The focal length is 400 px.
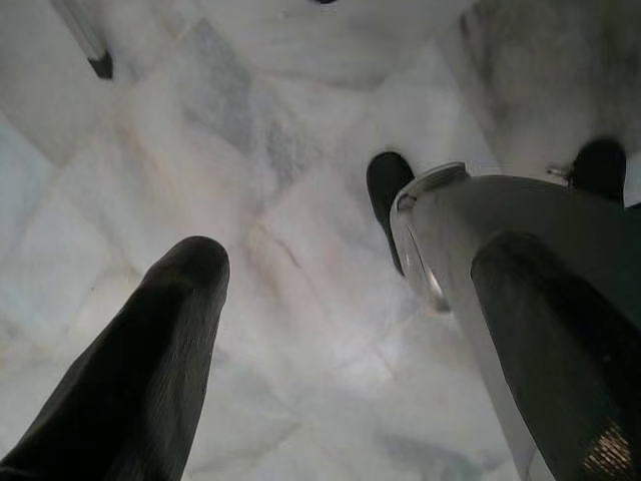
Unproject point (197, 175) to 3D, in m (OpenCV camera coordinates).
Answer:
(-0.185, -0.102, 0.607)

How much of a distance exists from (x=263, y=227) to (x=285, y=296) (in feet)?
0.38

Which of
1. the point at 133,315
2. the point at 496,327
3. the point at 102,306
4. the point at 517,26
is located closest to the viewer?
the point at 133,315

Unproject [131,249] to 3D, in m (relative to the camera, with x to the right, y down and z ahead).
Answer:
(-0.306, 0.009, 0.650)

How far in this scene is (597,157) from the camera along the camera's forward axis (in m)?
0.54

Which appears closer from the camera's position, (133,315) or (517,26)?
(133,315)

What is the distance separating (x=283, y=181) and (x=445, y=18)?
308 millimetres

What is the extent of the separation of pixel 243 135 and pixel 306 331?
31.9cm

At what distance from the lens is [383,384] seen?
0.66 m

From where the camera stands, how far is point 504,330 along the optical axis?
0.293 feet

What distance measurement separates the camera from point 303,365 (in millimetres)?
667

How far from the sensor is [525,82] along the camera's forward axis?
0.53 m

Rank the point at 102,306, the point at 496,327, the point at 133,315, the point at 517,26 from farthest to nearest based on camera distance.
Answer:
the point at 102,306, the point at 517,26, the point at 496,327, the point at 133,315

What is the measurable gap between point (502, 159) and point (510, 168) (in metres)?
0.02

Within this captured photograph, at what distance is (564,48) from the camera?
1.697 ft

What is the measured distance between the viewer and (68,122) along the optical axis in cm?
59.6

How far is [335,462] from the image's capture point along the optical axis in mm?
707

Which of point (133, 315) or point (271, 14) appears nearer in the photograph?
point (133, 315)

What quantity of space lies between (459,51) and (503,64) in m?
0.06

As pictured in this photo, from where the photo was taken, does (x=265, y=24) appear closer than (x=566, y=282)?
No

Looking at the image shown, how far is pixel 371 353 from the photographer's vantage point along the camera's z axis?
64.7 centimetres

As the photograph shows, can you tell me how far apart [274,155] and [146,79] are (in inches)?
8.37

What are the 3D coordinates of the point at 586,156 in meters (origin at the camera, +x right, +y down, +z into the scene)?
(0.364, -0.118, 0.544)
